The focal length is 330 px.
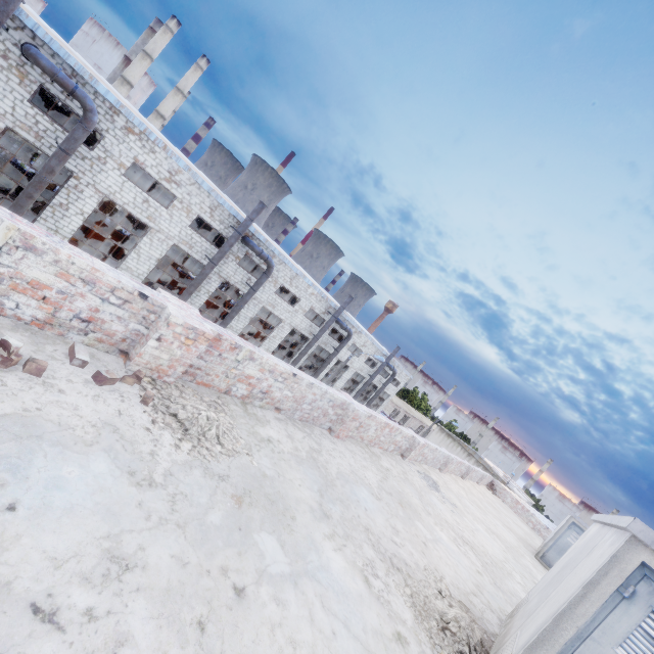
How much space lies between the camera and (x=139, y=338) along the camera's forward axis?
147 inches

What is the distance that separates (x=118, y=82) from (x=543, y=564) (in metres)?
86.6

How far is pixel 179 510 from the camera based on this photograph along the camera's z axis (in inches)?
101

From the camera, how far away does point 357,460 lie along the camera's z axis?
6883 mm

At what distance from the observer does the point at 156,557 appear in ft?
6.99

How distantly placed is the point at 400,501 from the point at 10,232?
7.18 metres

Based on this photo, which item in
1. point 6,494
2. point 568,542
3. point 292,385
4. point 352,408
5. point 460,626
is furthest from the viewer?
point 568,542

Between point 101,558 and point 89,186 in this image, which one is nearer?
point 101,558

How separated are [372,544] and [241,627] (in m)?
2.66

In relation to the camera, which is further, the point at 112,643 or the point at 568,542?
the point at 568,542

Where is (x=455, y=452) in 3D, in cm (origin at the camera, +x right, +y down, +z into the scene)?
(2335, 2279, 5953)

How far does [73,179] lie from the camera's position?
17500 millimetres

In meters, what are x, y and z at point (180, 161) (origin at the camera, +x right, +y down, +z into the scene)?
(-8.78, -9.88, 19.58)

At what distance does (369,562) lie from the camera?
12.9 ft

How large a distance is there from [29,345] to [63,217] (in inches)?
801

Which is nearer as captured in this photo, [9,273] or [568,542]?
[9,273]

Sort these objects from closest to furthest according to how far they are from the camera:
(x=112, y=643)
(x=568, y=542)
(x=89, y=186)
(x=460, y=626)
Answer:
(x=112, y=643) → (x=460, y=626) → (x=568, y=542) → (x=89, y=186)

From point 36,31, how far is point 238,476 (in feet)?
70.2

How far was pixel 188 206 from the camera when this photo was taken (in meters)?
21.3

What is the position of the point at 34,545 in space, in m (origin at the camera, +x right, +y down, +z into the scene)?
(-1.54, 1.15, 1.72)

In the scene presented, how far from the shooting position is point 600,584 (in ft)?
8.87

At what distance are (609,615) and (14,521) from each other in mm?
4230

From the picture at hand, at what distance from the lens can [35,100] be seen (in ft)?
88.3
